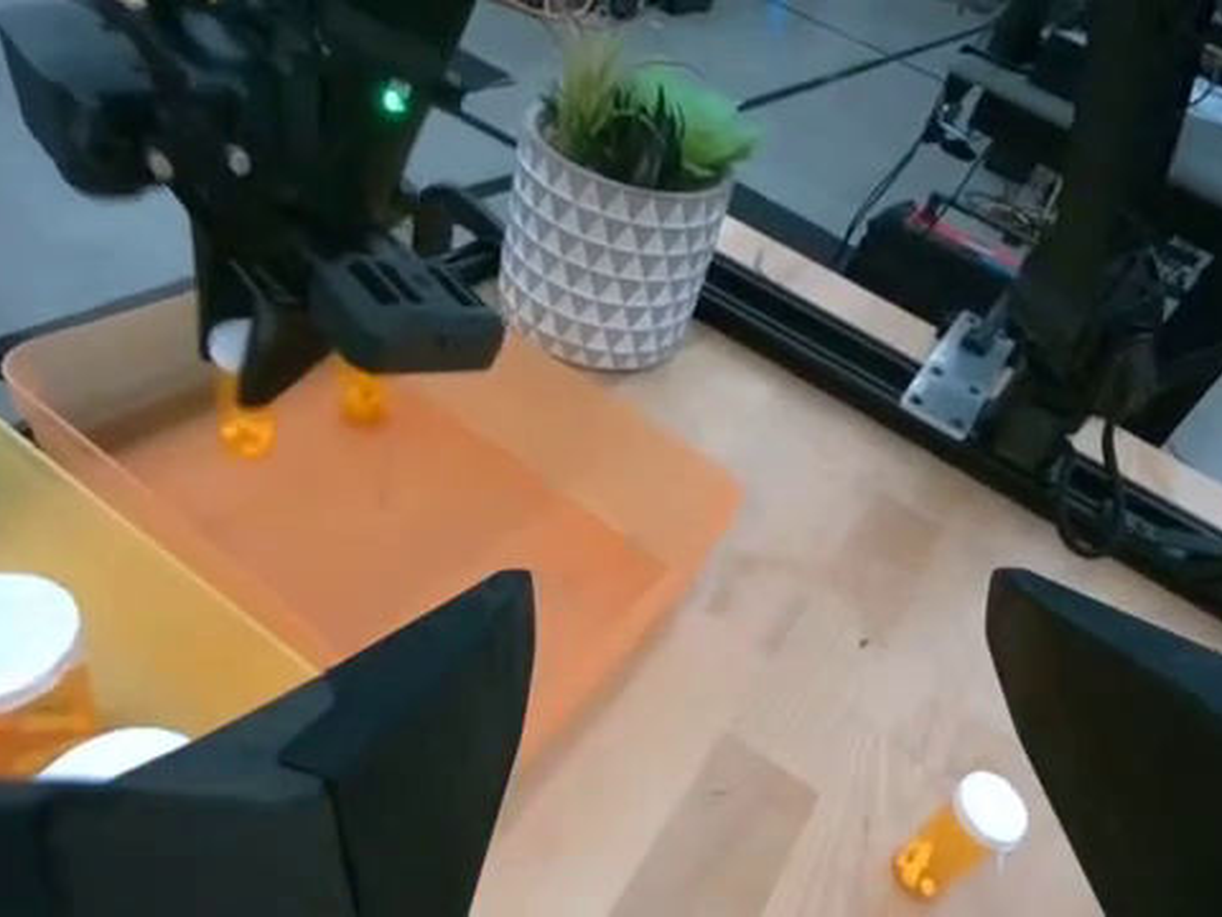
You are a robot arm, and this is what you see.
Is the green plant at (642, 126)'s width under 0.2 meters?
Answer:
Yep
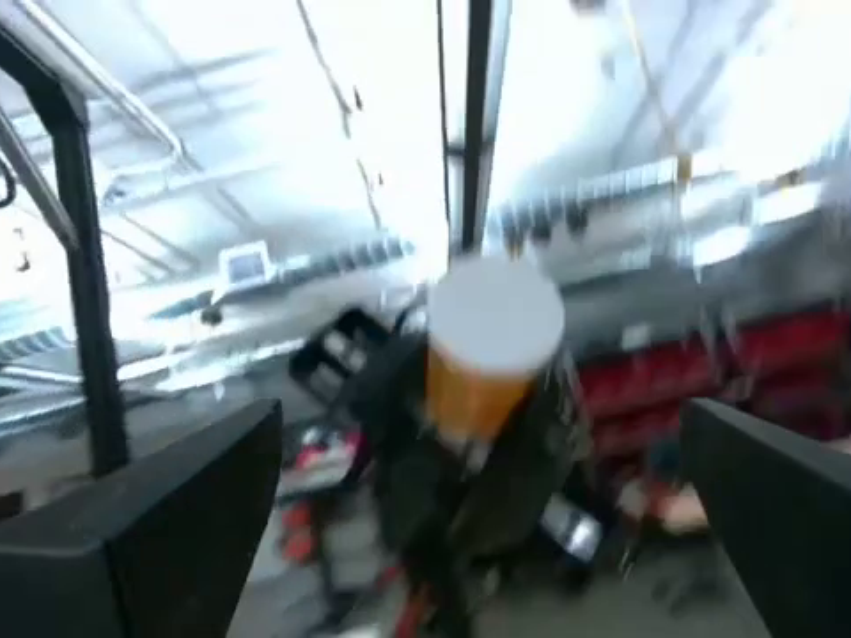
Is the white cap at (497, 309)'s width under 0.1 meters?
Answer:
Yep
